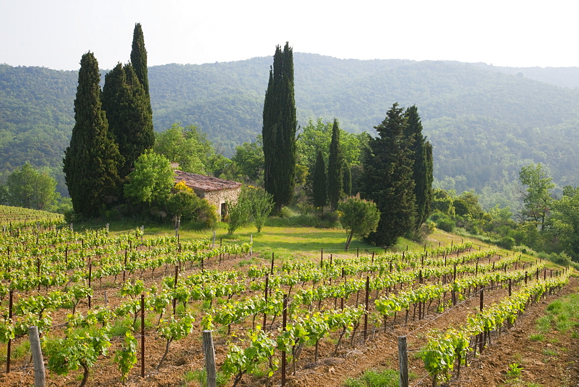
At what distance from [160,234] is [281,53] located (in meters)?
19.4

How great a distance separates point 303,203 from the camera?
127ft

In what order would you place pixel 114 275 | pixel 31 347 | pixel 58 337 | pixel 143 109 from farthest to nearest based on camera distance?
pixel 143 109 → pixel 114 275 → pixel 58 337 → pixel 31 347

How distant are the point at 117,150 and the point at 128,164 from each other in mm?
1462

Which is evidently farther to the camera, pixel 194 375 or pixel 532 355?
pixel 532 355

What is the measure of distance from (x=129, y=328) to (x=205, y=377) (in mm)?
2081

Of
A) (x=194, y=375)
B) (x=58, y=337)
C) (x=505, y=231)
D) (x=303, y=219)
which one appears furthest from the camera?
(x=505, y=231)

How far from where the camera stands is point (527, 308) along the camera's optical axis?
1412cm

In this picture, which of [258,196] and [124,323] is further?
[258,196]

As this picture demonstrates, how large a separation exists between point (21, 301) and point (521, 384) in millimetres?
9172

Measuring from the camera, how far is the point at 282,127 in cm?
3294

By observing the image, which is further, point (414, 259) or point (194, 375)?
point (414, 259)

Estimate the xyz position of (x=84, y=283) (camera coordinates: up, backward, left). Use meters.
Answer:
(-2.19, -9.86, 4.99)

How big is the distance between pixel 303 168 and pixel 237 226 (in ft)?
64.3

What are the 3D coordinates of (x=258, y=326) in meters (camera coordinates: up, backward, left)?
(-2.07, -6.31, 0.48)

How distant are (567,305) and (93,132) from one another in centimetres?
2345

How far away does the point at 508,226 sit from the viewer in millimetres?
46750

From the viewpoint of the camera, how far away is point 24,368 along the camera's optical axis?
6602 mm

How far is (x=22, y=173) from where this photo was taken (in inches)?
2282

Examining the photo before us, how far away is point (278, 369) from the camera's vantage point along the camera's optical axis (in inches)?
277

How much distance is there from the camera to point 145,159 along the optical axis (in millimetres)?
23781

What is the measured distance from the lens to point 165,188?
24625mm

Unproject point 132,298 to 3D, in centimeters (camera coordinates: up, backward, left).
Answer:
(-246, -954, 369)
